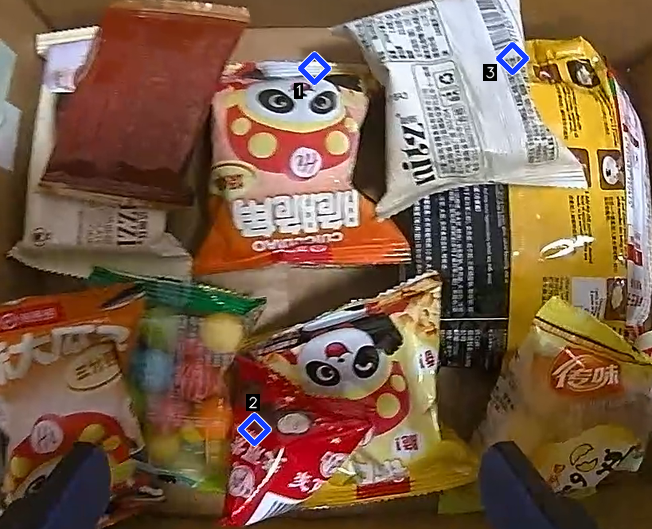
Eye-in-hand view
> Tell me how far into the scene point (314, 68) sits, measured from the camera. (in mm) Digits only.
193
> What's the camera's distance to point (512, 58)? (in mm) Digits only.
166
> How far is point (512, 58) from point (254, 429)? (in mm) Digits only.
169
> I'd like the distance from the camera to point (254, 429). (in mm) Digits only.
168
